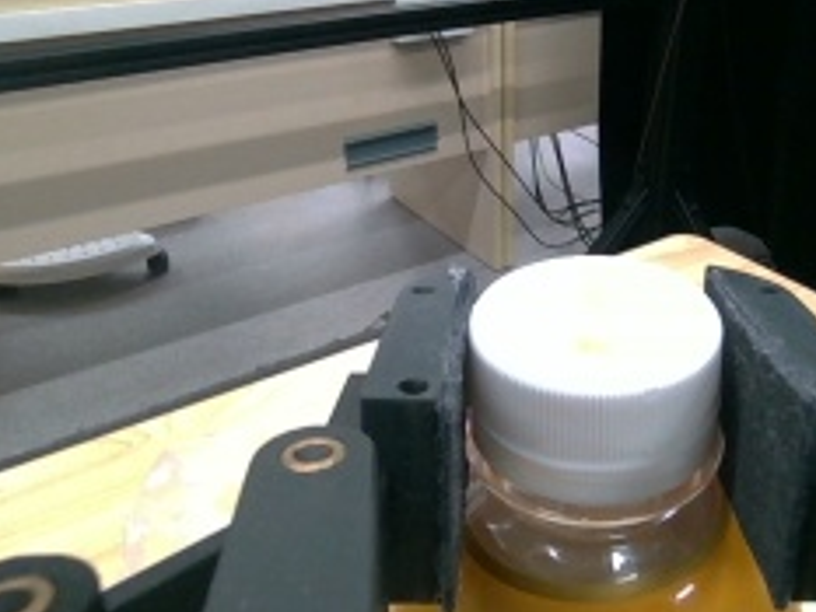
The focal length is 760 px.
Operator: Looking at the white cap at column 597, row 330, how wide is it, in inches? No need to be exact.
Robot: That'd be about 1 in.
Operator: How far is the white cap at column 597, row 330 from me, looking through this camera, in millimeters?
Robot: Close to 91 mm.
